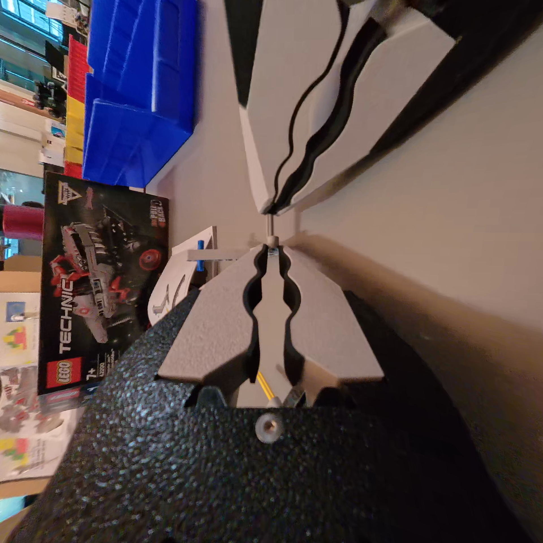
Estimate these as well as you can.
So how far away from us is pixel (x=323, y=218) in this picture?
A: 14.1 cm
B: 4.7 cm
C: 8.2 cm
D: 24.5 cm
A
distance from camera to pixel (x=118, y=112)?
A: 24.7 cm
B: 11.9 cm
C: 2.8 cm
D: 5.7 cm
A
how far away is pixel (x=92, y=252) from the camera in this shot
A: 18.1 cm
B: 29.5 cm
B
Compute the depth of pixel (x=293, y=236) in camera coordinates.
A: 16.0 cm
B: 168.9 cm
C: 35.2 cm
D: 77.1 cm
A
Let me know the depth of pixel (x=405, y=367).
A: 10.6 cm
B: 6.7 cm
B
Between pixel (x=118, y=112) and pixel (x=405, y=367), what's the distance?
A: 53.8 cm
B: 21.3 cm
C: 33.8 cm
C
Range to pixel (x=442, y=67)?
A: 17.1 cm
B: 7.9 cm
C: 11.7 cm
B
